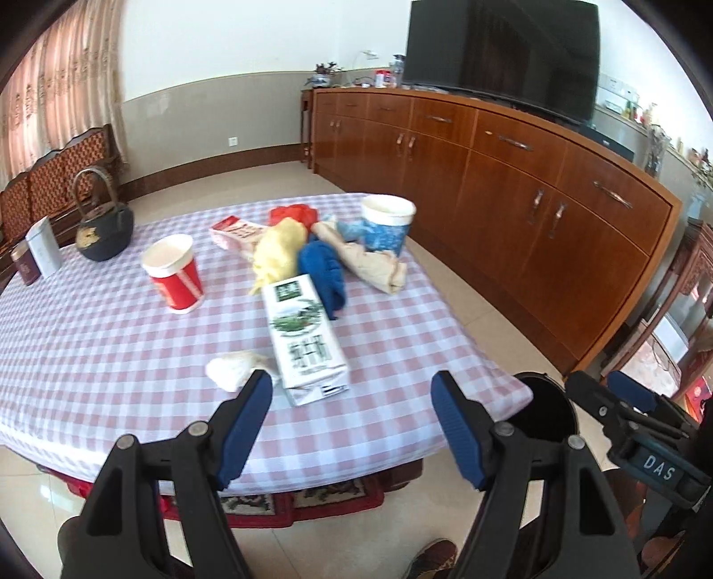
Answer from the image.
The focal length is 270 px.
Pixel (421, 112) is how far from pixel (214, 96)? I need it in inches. roughly 76.6 inches
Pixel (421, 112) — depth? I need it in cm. roughly 97.6 centimeters
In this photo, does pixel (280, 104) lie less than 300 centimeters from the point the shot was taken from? yes
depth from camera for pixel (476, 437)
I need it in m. roughly 0.070 meters
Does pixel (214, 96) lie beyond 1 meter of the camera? yes
